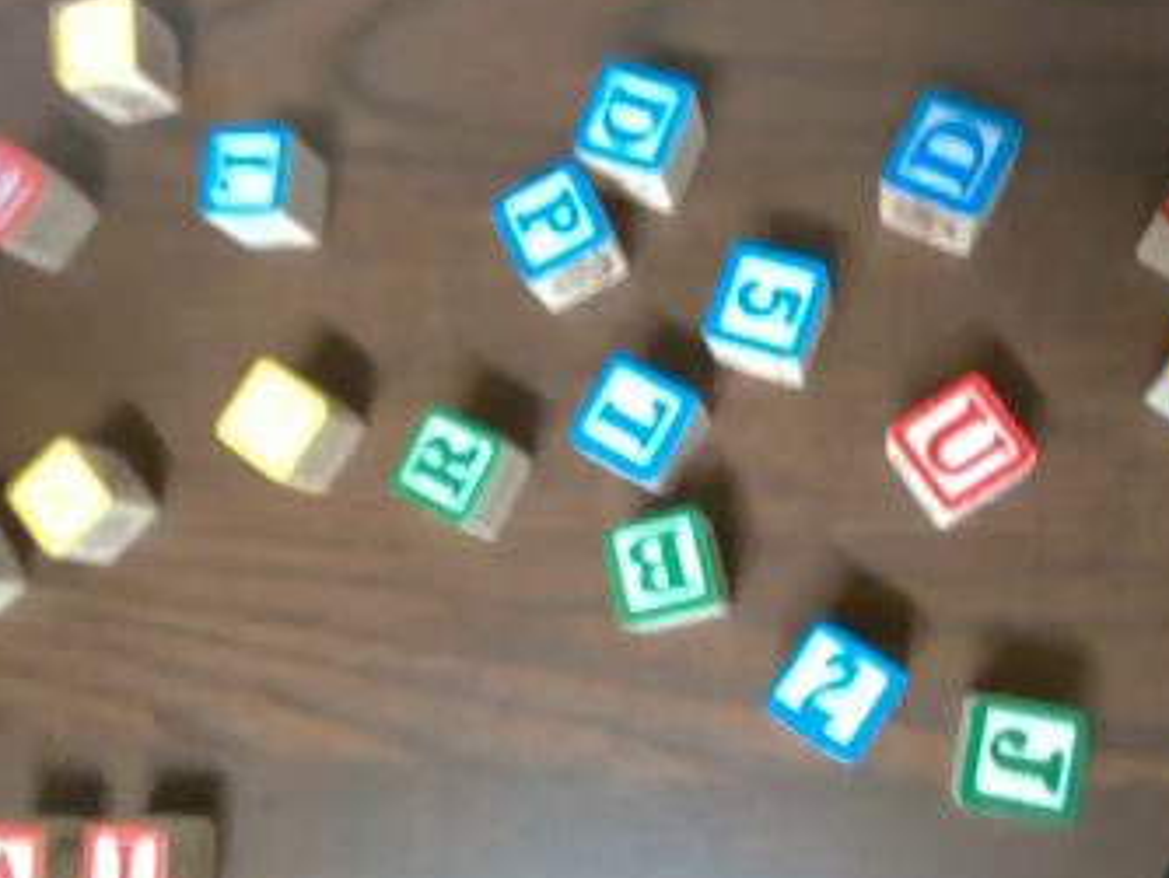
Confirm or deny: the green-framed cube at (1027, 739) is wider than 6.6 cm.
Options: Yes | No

No

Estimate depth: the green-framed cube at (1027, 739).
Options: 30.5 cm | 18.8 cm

30.5 cm

